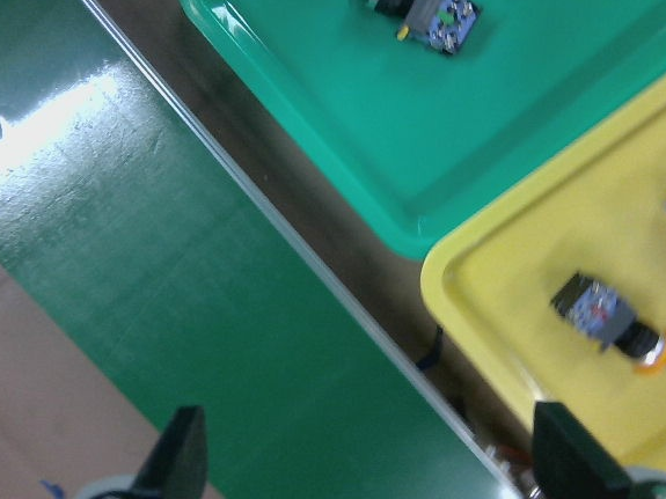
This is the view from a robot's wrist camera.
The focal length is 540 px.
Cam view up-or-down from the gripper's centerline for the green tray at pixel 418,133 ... up
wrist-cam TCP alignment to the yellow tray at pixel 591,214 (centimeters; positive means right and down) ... (+17.1, -4.3)
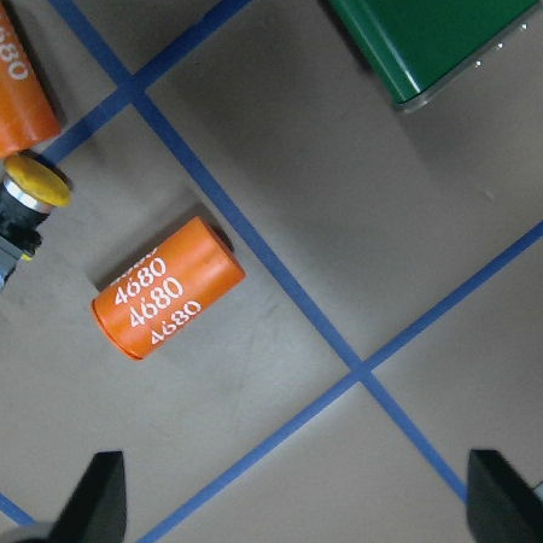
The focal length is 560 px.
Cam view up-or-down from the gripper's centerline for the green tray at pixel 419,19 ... up
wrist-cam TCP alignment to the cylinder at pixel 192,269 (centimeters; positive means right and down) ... (-4.7, -3.5)
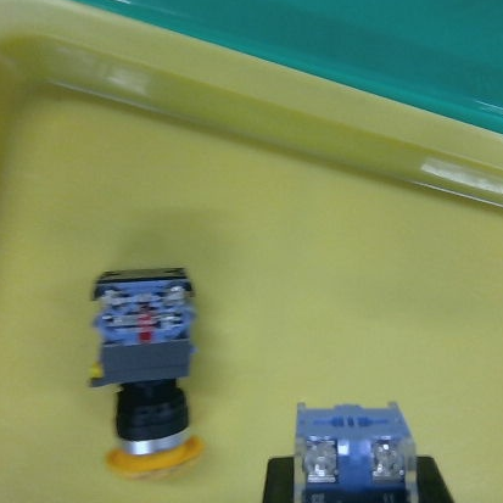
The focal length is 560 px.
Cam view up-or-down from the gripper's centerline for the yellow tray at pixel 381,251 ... up
